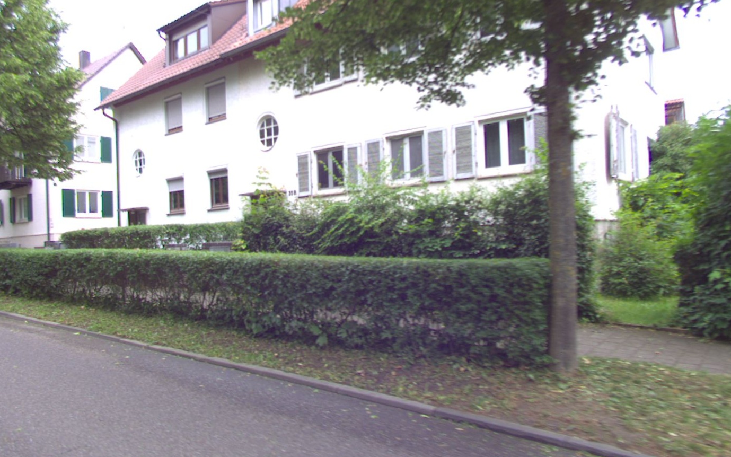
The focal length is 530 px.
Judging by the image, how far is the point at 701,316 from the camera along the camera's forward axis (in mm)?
7094

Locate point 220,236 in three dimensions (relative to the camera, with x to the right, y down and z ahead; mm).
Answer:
(-4186, 225, 14932)

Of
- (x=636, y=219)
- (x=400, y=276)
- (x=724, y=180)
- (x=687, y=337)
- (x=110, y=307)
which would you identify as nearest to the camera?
(x=400, y=276)

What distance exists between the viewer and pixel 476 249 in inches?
344

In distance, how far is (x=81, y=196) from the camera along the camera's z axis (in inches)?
1195

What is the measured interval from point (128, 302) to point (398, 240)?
482 cm

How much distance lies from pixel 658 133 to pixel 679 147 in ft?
3.24

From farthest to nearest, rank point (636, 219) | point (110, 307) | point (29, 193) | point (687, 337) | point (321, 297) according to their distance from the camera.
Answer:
1. point (29, 193)
2. point (636, 219)
3. point (110, 307)
4. point (687, 337)
5. point (321, 297)

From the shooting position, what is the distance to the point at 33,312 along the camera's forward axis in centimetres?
962

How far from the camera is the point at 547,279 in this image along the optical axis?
15.7 feet

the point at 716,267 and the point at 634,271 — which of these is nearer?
the point at 716,267

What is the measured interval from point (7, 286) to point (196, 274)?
275 inches

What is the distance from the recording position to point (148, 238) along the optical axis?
13.7 metres

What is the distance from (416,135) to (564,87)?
817 centimetres

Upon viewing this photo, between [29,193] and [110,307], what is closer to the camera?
[110,307]

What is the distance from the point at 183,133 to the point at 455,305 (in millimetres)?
15070

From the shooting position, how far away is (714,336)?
6.88 metres

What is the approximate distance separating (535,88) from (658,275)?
19.7 feet

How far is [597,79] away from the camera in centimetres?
471

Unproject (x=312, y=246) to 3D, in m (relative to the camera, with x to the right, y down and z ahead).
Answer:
(-1.07, 0.36, 10.49)

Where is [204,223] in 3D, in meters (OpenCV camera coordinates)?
(-5.41, -0.15, 17.35)

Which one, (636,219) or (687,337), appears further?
(636,219)

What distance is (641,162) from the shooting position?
13655 mm
